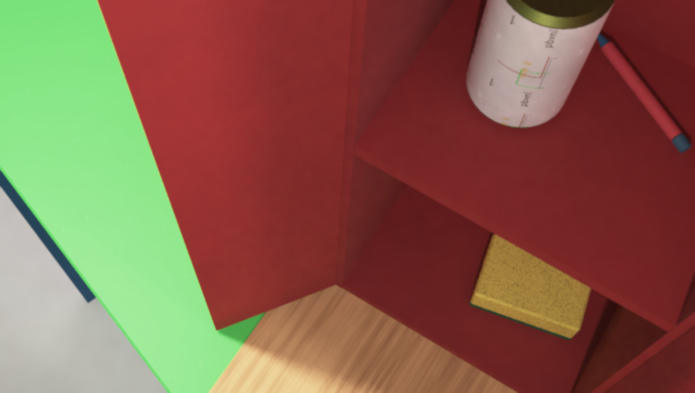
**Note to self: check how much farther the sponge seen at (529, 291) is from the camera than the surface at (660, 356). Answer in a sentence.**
I'd say 23.0 cm.

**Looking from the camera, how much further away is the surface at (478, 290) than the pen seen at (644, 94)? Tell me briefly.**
Roughly 21.2 cm farther from the camera.

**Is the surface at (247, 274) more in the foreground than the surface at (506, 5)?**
No

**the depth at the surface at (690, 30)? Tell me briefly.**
Roughly 60.7 cm from the viewpoint.

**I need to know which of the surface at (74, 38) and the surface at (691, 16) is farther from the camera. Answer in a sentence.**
I'd go with the surface at (74, 38).

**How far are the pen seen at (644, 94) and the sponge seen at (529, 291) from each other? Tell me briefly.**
Around 26.2 cm.

